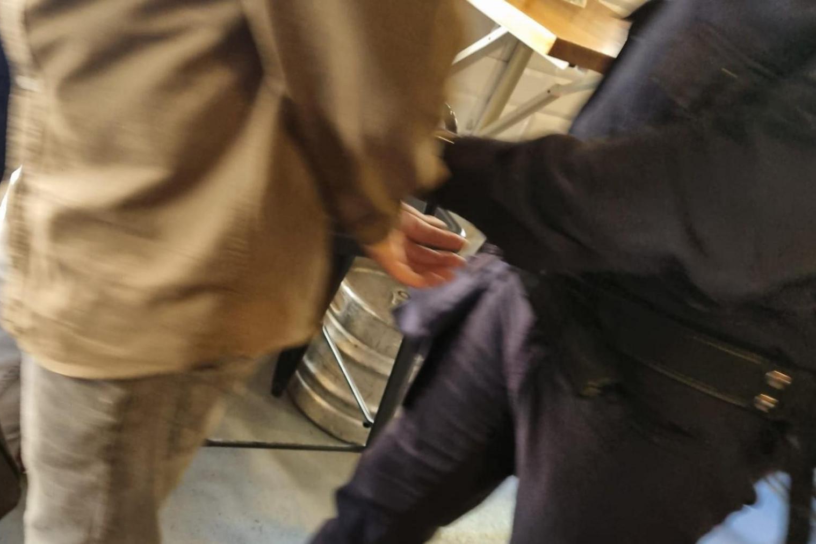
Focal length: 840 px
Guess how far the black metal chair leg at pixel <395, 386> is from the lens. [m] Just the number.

1.99

